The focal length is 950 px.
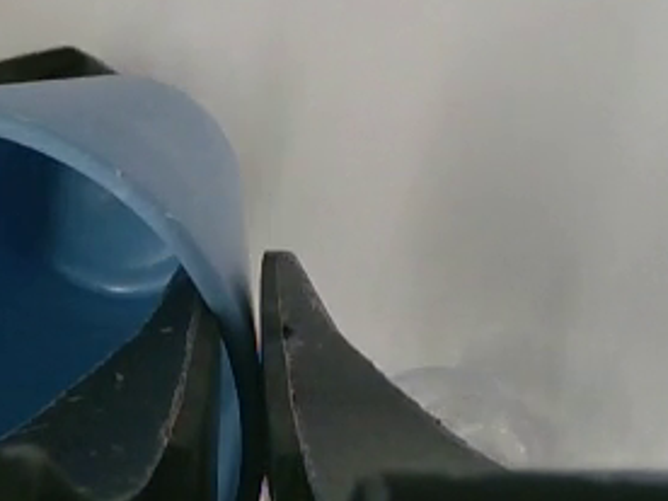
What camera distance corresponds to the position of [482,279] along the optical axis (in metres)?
0.396

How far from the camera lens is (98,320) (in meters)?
0.211

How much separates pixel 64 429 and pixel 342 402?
0.084 feet

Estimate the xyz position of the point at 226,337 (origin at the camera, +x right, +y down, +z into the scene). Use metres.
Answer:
(-0.012, 0.010, 0.108)

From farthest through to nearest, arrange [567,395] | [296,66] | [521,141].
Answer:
[296,66], [521,141], [567,395]

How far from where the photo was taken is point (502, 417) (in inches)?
14.90

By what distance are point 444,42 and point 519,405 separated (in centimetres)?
16.1

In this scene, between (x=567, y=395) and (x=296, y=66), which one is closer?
(x=567, y=395)

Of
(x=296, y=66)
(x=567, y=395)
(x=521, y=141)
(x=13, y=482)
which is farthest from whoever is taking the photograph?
(x=296, y=66)

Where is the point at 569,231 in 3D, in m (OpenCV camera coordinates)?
(0.094, -0.008, 0.387)

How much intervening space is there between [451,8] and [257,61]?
0.324 feet

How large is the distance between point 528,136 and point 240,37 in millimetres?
157

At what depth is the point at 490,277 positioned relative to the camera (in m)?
0.395

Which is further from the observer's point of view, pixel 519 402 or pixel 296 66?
pixel 296 66

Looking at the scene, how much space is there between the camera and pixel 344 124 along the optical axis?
1.430ft

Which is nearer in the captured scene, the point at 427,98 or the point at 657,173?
the point at 657,173

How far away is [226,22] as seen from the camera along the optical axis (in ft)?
1.559

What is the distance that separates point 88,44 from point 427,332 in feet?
0.824

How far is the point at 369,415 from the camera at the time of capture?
0.088 meters

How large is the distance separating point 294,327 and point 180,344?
14mm

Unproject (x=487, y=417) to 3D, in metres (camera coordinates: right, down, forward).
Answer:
(0.059, 0.063, 0.379)

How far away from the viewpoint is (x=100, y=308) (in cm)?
21.4

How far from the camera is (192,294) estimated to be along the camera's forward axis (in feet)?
0.405
